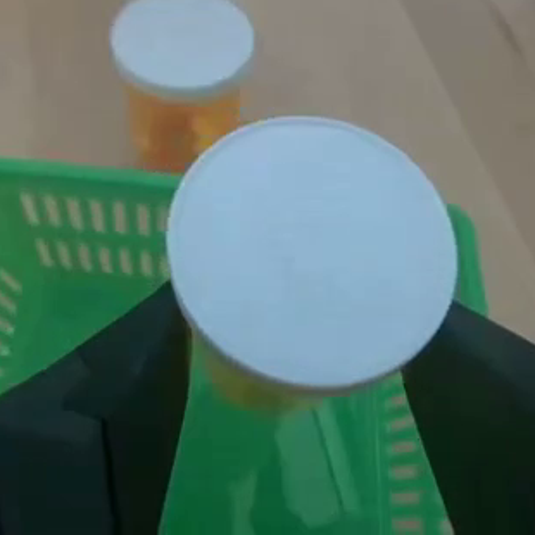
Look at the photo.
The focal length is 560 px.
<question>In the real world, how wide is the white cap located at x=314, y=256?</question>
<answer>roughly 43 mm</answer>
